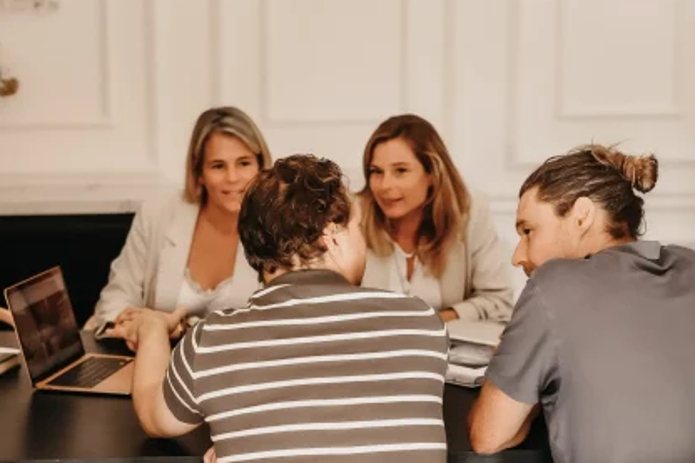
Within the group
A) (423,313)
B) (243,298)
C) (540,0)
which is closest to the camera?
(423,313)

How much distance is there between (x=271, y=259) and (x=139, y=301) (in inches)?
55.1

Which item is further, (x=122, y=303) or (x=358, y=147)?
(x=358, y=147)

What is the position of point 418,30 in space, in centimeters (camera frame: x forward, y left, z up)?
(387, -22, 62)

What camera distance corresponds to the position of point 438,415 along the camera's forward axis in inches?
69.3

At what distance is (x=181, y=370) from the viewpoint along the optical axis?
69.7 inches

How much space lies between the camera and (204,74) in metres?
3.86

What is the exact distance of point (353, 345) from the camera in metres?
1.72

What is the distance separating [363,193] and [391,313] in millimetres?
1435

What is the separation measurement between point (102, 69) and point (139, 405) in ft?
6.93

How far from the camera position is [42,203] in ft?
11.8

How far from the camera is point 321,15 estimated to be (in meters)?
3.85

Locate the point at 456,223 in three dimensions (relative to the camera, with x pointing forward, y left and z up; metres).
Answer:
(3.15, -0.28, 0.02)

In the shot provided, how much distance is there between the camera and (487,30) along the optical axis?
153 inches

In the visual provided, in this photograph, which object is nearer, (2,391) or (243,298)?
(2,391)

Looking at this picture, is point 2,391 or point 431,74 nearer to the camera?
point 2,391

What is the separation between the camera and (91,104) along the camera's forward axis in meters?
3.86

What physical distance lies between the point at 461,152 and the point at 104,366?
5.95ft

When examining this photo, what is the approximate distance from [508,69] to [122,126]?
1.22 metres

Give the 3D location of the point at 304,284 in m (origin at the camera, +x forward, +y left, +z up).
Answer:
(1.78, 0.06, -0.08)

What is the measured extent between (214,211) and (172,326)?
0.61m

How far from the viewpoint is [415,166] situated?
10.1 feet

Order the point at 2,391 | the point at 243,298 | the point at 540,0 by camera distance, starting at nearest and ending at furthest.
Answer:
the point at 2,391
the point at 243,298
the point at 540,0
